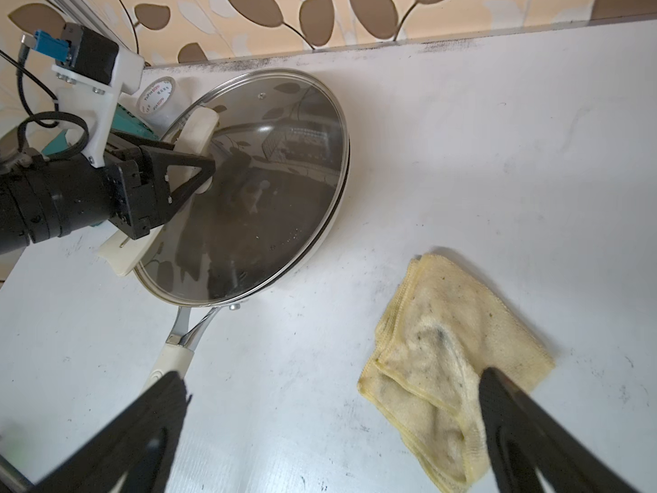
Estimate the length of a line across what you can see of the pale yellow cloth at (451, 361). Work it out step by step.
True size ≈ 15.3 cm
Edge pixels: (402, 438), (494, 295)
Size in the image = √((494 − 402)² + (438 − 295)²) = 170 px
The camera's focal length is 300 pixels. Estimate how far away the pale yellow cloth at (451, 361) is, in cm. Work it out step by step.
Distance from the camera = focal length × true size ÷ size in the image = 300 × 15.3 ÷ 170 = 27.0 cm
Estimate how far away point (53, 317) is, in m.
0.504
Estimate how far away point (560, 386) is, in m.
0.268
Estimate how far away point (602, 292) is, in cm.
28.5
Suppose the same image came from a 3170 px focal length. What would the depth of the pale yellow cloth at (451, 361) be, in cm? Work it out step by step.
Distance from the camera = focal length × true size ÷ size in the image = 3170 × 15.3 ÷ 170 = 285.3 cm
